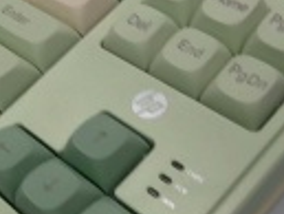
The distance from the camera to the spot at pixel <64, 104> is 14.5 cm.
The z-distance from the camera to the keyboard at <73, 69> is 15.2 cm.
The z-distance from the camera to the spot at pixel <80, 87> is 14.8 cm.
